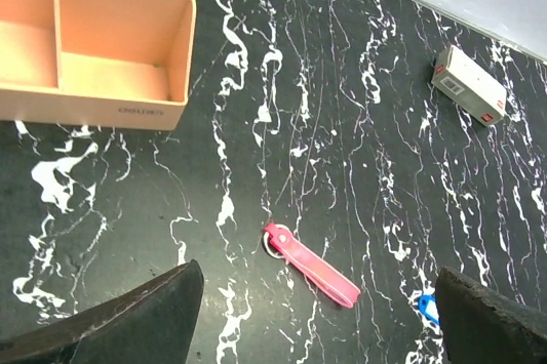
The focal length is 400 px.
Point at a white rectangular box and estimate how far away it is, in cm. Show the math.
Location: (470, 86)
Opposite edges: (436, 59), (505, 114)
Size in pixels = sqrt((505 - 436)^2 + (114 - 59)^2) = 88 px
True size ≈ 12.4 cm
Depth = focal length * true size / size in pixels = 400 * 12.4 / 88 = 56.4 cm
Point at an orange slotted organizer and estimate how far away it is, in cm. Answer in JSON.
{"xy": [102, 51], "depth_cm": 31.6}
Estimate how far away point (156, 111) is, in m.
0.306
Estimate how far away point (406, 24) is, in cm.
56.2
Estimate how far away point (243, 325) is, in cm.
32.2
